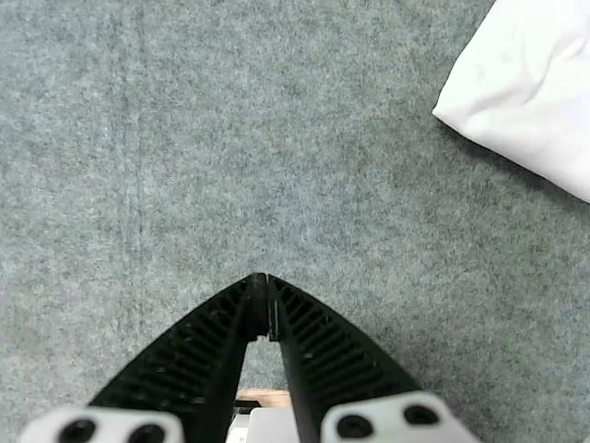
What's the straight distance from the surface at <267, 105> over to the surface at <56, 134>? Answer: 11.7 cm
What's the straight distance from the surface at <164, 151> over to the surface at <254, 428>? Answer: 15.4 cm
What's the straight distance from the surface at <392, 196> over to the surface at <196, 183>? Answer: 10.9 cm
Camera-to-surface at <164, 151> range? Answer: 23.1 cm
